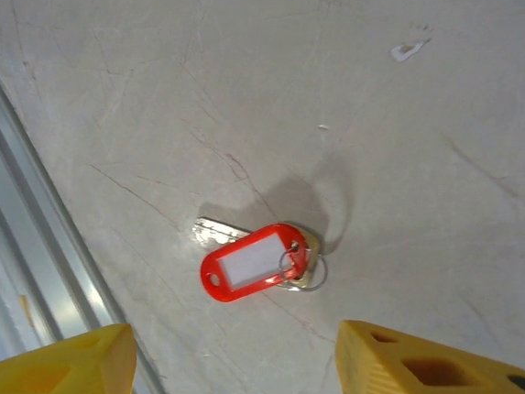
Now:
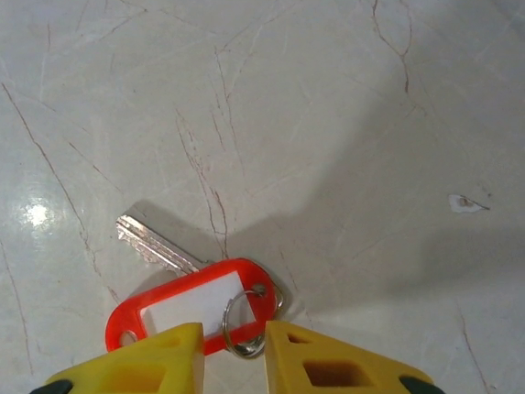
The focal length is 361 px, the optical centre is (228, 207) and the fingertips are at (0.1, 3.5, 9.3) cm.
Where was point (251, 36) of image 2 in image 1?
[196, 39]
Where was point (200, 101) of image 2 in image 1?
[190, 103]
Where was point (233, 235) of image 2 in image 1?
[253, 175]
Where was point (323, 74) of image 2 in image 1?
[253, 29]
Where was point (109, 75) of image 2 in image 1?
[136, 123]
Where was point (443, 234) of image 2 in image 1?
[401, 83]
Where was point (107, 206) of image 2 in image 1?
[176, 200]
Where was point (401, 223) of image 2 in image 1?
[363, 96]
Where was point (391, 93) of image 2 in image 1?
[307, 6]
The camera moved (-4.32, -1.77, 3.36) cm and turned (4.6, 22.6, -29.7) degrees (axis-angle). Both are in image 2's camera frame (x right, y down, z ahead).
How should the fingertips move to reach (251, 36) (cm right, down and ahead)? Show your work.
Same point in image 1: (196, 39)
Lens distortion: small
With the camera's turn undone = (196, 39) rotated by (-4.6, -22.6, 29.7) degrees = (139, 32)
Shift in x = 139 - 251 = -112 px
Pixels from centre = 139 - 228 = -89 px
Depth = (focal length * move right - pixels from centre * move ahead) / shift = (361 * (-4.32) - (-89) * 3.36) / (-112) = (-1559.52 - (-299.04)) / (-112) = -1260.48 / (-112) = 11.3 cm
Right of the camera = (x - centre x) * depth / focal length = (251 - 228) * 11.3 / 361 = 0.7 cm
Down from the camera = (y - centre y) * depth / focal length = (36 - 207) * 11.3 / 361 = -5.4 cm
From the fingertips = (right, down, depth) - fingertips = (0.7, -5.4, 11.3) - (0.1, 3.5, 9.3) = (0.6, -8.9, 2.0) cm
If I closed now, would that point be between the fingertips? no
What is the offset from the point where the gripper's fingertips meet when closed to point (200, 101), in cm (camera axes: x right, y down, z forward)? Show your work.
Same point in image 1: (190, 103)
Lens distortion: small
With the camera's turn undone = (190, 103) rotated by (-4.6, -22.6, 29.7) degrees = (98, 81)
Shift in x = 98 - 200 = -102 px
Pixels from centre = 98 - 228 = -130 px
Depth = (focal length * move right - pixels from centre * move ahead) / shift = (361 * (-4.32) - (-130) * 3.36) / (-102) = (-1559.52 - (-436.8)) / (-102) = -1122.72 / (-102) = 11.0 cm
Right of the camera = (x - centre x) * depth / focal length = (200 - 228) * 11.0 / 361 = -0.9 cm
Down from the camera = (y - centre y) * depth / focal length = (101 - 207) * 11.0 / 361 = -3.2 cm
From the fingertips = (right, down, depth) - fingertips = (-0.9, -3.2, 11.0) - (0.1, 3.5, 9.3) = (-1.0, -6.7, 1.7) cm
If I closed now, would that point be between the fingertips? no
